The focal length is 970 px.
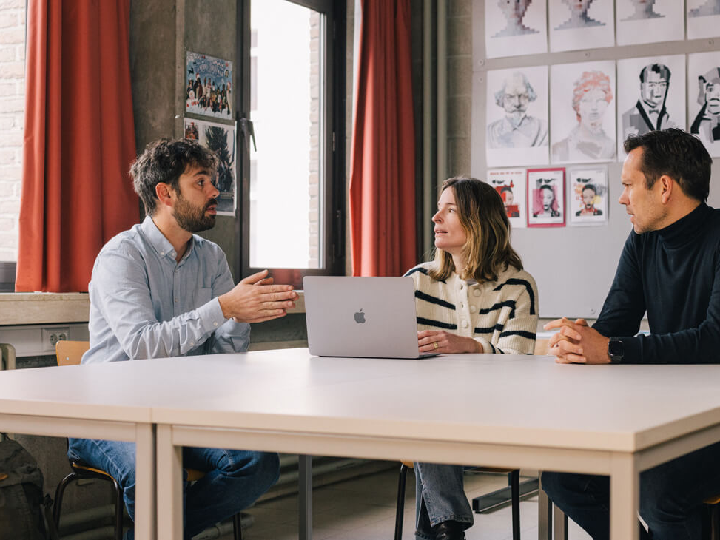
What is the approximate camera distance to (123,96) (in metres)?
3.23

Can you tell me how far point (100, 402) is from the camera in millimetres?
1437

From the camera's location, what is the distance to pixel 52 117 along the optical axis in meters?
2.95

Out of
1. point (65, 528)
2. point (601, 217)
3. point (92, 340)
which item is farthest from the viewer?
point (601, 217)

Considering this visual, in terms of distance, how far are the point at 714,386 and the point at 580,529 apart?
2076 millimetres

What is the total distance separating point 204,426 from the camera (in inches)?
53.5

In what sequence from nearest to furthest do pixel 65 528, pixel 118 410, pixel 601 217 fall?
1. pixel 118 410
2. pixel 65 528
3. pixel 601 217

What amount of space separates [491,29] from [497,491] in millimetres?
2167

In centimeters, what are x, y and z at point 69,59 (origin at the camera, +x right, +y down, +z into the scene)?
(-93, -67, 307)

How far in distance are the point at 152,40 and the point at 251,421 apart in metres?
2.42

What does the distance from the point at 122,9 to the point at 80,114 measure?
1.44 ft

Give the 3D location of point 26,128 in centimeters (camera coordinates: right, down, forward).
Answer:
(-102, -43, 293)

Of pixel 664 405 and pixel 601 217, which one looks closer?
pixel 664 405

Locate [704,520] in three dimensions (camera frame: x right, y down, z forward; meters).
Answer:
(0.76, 0.55, 2.16)

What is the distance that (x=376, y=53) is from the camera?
448 centimetres

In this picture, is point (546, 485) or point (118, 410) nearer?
point (118, 410)

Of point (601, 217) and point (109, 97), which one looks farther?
point (601, 217)

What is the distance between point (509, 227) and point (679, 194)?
0.71m

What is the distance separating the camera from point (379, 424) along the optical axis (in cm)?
125

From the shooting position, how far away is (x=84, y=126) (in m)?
3.05

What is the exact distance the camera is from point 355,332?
2303 mm

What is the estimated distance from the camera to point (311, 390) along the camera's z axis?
1600mm

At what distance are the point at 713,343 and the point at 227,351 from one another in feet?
4.20
